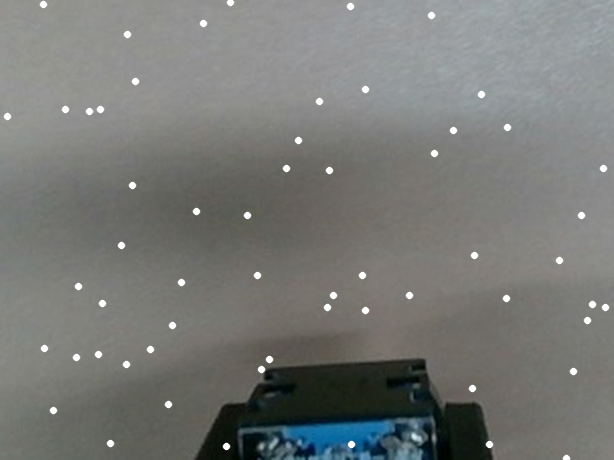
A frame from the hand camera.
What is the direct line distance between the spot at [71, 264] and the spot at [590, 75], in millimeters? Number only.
137
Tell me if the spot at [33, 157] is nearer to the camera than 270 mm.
yep
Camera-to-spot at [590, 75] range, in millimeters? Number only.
184
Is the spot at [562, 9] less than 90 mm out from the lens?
nope
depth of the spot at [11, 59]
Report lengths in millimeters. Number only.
197
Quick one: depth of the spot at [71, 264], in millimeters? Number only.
204
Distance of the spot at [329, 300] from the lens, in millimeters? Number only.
199
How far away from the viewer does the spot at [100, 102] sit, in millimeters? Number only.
197
